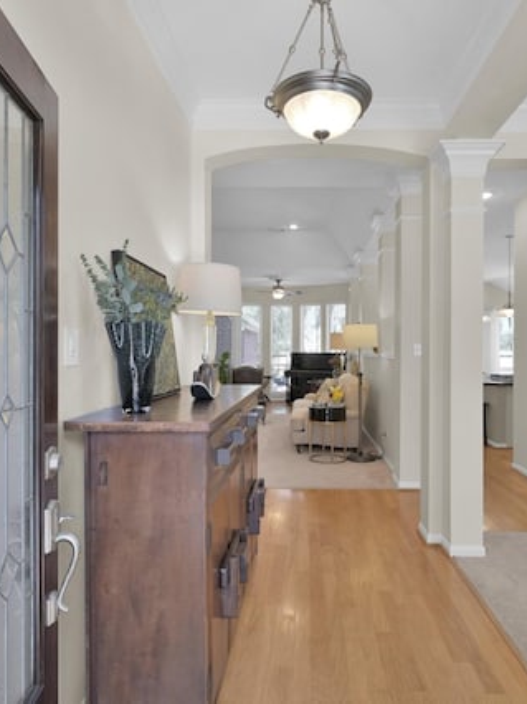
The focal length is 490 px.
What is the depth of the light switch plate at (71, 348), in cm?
154.0
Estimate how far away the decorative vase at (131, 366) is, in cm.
169.0
